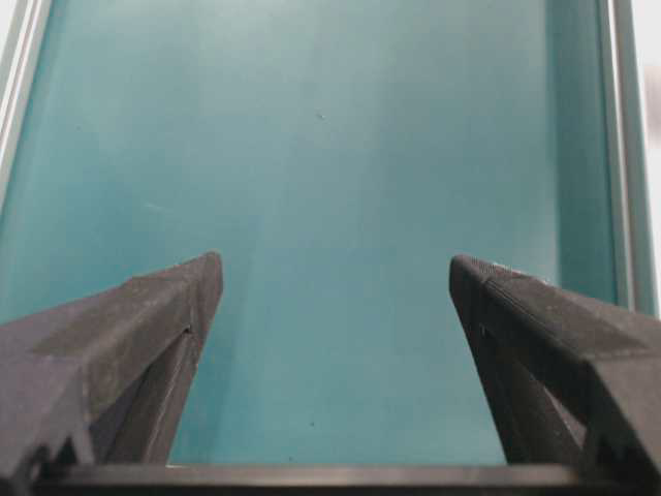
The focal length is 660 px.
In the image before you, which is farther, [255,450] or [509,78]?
[509,78]

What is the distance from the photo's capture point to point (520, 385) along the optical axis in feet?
0.440

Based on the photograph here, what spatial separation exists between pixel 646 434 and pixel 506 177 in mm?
189

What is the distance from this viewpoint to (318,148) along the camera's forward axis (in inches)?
10.43

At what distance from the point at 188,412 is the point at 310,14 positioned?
0.172 meters

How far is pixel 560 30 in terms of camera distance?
28.8 cm

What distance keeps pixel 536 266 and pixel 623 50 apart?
99 mm

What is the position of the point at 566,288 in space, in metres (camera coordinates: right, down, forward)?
(0.095, 0.017, 0.253)

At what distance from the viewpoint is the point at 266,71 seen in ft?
0.899

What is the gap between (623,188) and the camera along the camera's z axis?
0.841 feet

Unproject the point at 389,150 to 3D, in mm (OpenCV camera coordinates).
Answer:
(29, -38, 266)

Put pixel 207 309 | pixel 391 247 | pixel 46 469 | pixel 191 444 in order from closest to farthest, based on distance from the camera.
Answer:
1. pixel 46 469
2. pixel 207 309
3. pixel 191 444
4. pixel 391 247

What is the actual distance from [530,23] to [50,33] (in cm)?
20.6

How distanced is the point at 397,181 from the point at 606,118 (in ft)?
0.307

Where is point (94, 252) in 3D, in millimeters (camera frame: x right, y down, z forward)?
(-84, 3, 247)

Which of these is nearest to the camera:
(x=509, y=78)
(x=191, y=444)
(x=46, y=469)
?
(x=46, y=469)

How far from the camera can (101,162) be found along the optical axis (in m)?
0.258

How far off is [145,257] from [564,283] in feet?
0.527

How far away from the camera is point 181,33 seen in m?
0.277

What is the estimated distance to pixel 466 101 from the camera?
275 millimetres

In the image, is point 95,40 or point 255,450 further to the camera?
point 95,40

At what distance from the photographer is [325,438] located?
0.762ft

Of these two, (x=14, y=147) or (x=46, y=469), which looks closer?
(x=46, y=469)
